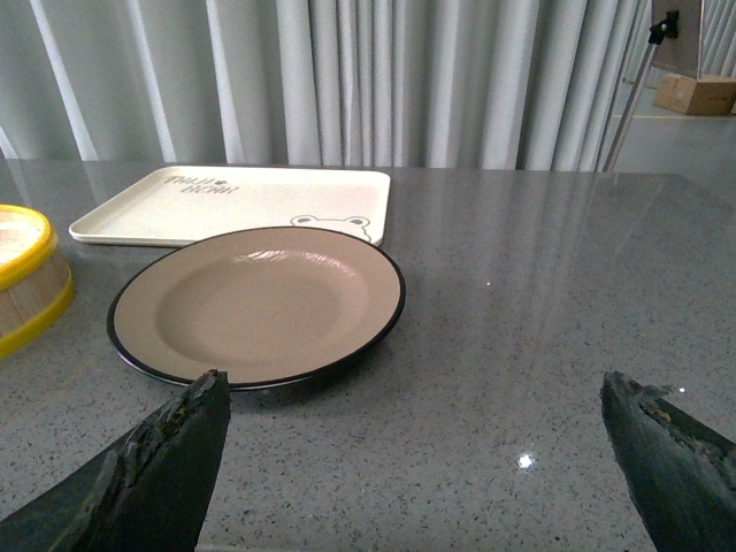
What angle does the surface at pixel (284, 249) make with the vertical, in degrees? 54
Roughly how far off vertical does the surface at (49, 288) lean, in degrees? 1
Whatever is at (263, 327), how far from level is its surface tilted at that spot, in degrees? 3
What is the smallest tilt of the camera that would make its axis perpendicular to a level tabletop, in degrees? 60
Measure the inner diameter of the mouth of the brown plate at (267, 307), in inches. 7.9
